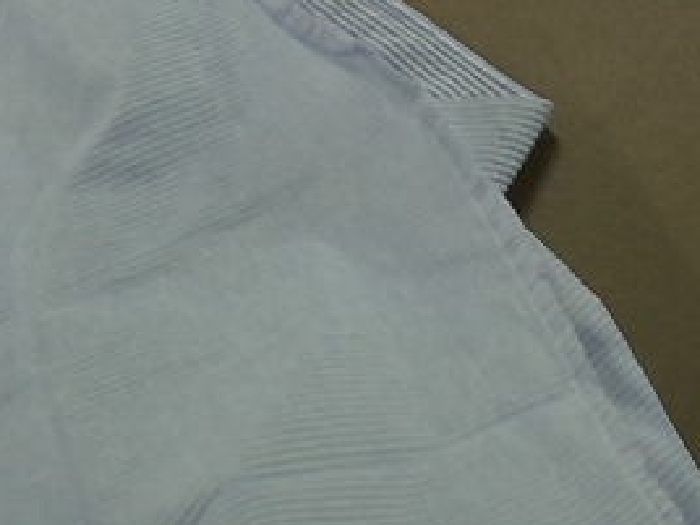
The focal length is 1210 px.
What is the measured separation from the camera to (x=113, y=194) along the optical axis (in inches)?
13.03

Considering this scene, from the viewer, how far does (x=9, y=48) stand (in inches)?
14.85

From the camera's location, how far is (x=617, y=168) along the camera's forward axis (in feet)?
1.103

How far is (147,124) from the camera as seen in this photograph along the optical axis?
1.132ft

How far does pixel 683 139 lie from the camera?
1.092 ft

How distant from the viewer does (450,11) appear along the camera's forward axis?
37.6 centimetres

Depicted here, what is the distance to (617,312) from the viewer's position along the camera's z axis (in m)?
0.319

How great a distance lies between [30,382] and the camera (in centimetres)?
30.6

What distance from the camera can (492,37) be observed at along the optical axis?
36.7cm
